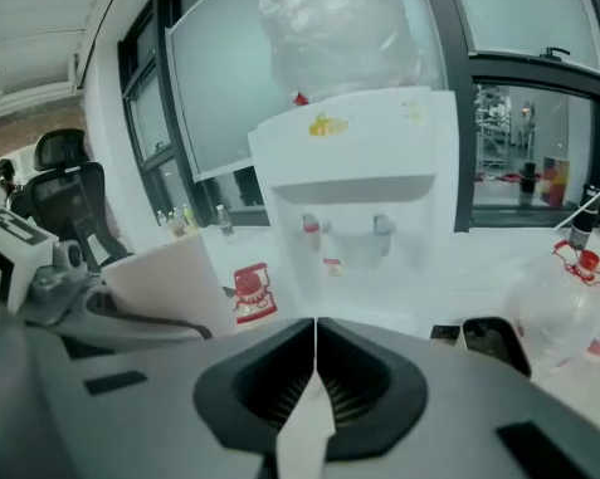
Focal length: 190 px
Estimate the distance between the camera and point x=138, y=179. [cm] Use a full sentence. Point x=138, y=179 appears at a camera distance of 161.2 centimeters.
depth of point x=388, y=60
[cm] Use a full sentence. By my estimate, point x=388, y=60 is 19.2 centimeters from the camera.
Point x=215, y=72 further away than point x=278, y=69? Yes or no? yes
